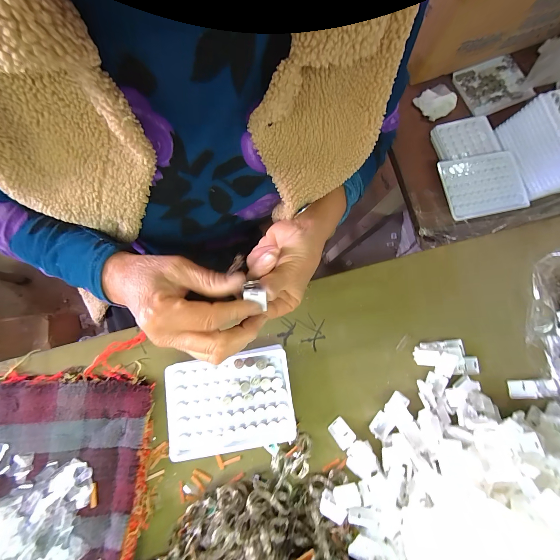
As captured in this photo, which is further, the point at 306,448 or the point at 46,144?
the point at 306,448

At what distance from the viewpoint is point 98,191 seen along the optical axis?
223 mm

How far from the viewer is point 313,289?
0.33 m

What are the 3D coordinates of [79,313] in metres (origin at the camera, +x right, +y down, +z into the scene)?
(-0.788, 0.131, 1.004)

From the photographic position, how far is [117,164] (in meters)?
0.21

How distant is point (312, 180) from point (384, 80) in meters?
0.09

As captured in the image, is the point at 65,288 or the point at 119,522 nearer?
the point at 119,522

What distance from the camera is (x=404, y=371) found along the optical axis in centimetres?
31.7

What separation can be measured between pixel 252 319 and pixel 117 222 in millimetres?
167

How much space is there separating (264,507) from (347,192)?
35.7 centimetres

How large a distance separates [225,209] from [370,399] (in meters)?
0.28

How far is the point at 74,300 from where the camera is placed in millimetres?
1000

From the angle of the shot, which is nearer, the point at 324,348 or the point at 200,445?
the point at 200,445

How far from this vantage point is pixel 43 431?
263mm

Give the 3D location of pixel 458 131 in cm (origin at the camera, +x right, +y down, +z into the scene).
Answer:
(28.9, -24.1, 41.4)

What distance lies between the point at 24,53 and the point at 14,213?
198 millimetres

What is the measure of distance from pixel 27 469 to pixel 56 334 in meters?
0.80

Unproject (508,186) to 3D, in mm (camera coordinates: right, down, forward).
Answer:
(353, -144, 394)

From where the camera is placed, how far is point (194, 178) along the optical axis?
0.25 m

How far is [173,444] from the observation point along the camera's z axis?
264 millimetres

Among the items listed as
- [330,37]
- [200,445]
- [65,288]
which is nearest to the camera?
[330,37]

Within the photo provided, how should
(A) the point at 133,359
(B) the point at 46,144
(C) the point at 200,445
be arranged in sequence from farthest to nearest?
(A) the point at 133,359
(C) the point at 200,445
(B) the point at 46,144

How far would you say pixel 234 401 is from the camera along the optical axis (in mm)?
273
